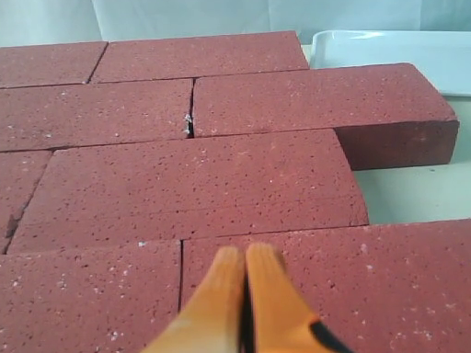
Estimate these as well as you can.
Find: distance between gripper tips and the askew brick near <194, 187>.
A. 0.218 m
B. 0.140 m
A
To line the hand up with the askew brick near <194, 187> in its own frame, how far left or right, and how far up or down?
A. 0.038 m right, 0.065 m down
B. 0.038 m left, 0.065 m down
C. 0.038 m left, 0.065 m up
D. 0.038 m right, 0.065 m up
B
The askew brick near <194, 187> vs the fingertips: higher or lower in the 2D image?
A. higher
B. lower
A
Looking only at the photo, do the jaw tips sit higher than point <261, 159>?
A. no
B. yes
A
